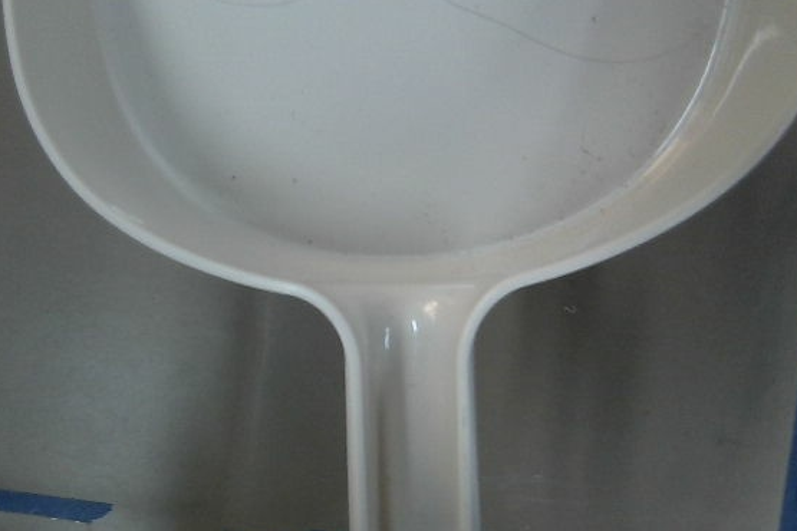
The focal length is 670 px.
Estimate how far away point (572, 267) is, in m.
0.16
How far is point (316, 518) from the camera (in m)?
0.28
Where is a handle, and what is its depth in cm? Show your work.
Position in the image: (414, 514)
Opposite edges: (349, 485), (477, 484)
Span in pixels = √((477 - 349)² + (485 - 484)²) = 128 px
Actual span ≈ 2.9 cm
Distance = focal length · actual span / span in pixels = 670 · 2.9 / 128 = 15.2 cm
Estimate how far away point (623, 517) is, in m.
0.28
